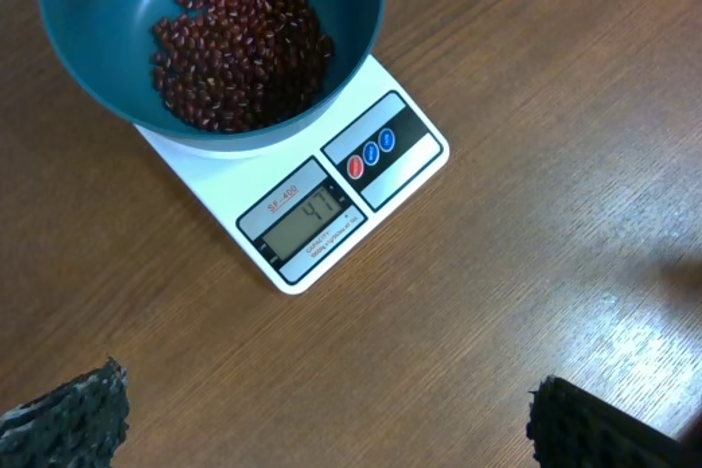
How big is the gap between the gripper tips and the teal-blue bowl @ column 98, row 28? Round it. 0.25 metres
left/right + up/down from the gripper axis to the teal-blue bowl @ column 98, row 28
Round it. 0.13 metres to the left, then 0.07 metres up
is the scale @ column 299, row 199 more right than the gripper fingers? no
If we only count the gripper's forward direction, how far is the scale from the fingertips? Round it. 0.20 metres
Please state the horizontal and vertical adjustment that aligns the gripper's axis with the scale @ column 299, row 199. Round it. 0.02 metres to the left, then 0.03 metres down
